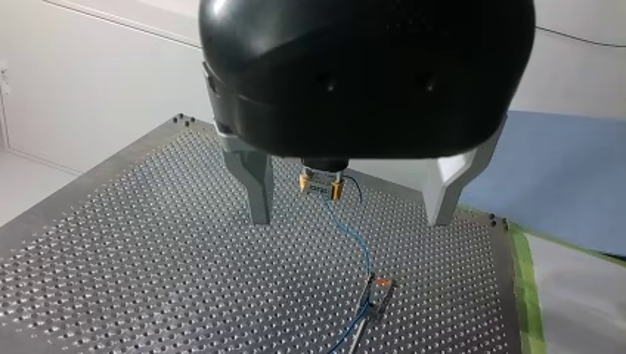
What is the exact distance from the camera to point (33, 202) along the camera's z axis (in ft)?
5.661

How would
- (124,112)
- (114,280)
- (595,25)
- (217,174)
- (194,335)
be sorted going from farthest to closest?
(124,112), (595,25), (217,174), (114,280), (194,335)

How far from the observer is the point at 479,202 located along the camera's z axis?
1.104m

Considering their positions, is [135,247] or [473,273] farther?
[473,273]

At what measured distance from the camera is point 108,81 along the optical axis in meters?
1.631

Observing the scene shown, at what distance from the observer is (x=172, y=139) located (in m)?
0.985

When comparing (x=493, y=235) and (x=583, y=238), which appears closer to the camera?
(x=493, y=235)

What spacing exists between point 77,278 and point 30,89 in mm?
1462

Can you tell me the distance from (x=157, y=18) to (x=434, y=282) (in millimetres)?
1223

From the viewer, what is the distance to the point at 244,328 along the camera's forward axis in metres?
0.603

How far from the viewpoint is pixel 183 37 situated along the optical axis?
146.6cm

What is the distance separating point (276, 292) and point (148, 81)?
119.4cm

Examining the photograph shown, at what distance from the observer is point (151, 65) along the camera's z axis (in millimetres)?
1554

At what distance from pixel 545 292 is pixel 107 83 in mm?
1547

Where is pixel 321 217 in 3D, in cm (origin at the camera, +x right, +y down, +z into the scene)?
(0.6, 5.2, 86.5)

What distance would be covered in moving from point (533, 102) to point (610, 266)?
0.535 m

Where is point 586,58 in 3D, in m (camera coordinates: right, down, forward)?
(0.723, -0.357, 1.209)

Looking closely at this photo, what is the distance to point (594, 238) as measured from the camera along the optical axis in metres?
1.046

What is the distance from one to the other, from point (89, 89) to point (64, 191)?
1.078 m

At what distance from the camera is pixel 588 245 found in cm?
103.2

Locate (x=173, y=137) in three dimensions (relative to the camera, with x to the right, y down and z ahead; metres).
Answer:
(-0.319, -0.117, 0.990)

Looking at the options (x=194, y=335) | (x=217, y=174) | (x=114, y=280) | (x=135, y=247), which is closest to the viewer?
(x=194, y=335)

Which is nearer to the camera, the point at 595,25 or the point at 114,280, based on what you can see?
the point at 114,280
